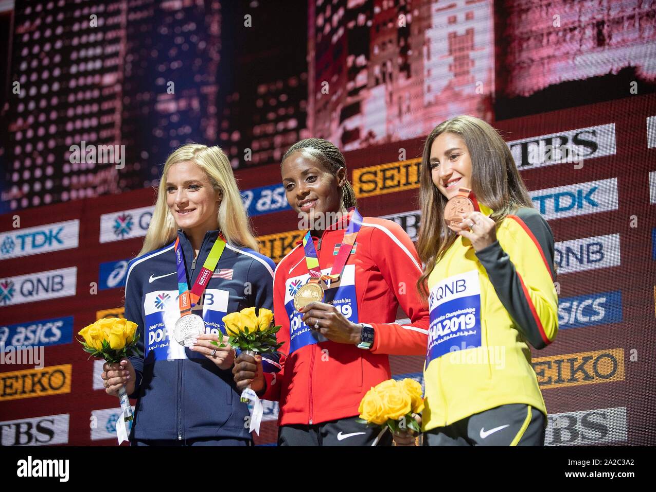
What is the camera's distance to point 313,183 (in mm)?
3289

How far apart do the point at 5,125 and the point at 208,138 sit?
1.40 meters

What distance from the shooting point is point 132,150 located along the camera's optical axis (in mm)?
4876

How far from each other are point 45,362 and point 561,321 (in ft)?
9.17

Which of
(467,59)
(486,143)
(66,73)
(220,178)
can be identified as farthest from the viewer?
(66,73)

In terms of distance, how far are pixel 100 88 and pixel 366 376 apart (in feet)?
9.67

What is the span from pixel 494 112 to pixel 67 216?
2.51 m

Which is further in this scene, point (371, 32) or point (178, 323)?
point (371, 32)

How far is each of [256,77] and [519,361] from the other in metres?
2.67

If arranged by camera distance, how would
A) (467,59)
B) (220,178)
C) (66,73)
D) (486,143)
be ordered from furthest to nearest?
(66,73) > (467,59) > (220,178) > (486,143)

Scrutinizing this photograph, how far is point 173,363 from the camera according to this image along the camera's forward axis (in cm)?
320

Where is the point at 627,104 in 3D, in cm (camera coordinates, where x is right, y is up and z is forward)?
(135, 64, 395)

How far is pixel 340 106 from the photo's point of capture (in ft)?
14.7

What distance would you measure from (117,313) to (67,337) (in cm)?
39

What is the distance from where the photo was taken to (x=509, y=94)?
415cm

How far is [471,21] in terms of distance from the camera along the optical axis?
14.2 feet

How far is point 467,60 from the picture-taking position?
428 cm

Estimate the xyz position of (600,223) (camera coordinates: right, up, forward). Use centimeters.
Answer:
(122, 10, 390)

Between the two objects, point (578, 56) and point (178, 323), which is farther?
point (578, 56)

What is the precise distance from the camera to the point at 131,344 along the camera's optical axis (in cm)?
320

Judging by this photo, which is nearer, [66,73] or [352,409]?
[352,409]

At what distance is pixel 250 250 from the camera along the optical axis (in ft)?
11.5
